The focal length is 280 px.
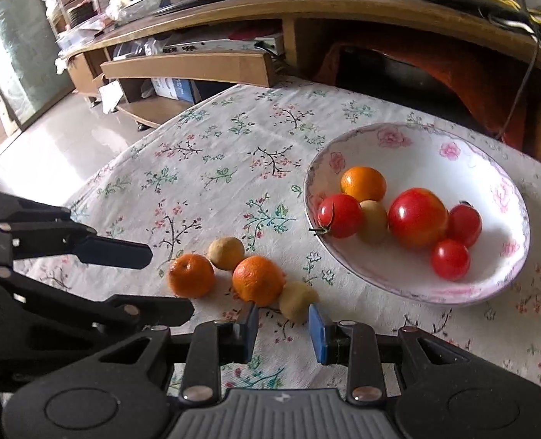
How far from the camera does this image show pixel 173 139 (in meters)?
0.34

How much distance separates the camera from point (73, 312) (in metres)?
0.09

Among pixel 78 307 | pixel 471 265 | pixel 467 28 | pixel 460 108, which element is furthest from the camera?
pixel 460 108

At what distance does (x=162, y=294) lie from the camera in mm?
206

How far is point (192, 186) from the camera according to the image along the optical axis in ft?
0.91

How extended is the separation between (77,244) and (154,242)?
99 mm

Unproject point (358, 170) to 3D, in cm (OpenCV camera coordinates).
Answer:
(6.5, -3.8, 20.7)

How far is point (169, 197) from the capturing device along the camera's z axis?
10.66 inches

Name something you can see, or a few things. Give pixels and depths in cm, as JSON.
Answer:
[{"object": "kiwi", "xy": [296, 299], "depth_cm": 16.8}, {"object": "bowl", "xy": [510, 259], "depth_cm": 14.4}]

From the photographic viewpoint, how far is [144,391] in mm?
50

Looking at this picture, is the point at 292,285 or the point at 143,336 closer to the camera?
the point at 143,336

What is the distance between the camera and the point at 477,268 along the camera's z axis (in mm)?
161

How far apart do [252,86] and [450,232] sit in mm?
366

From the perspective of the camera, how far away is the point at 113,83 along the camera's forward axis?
2.874 ft

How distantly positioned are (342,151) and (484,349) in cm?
19.4

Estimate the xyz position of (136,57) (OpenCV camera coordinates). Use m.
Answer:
(-0.339, -0.415, 0.588)

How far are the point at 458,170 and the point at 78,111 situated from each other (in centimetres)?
230.4

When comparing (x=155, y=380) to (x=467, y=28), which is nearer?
(x=155, y=380)
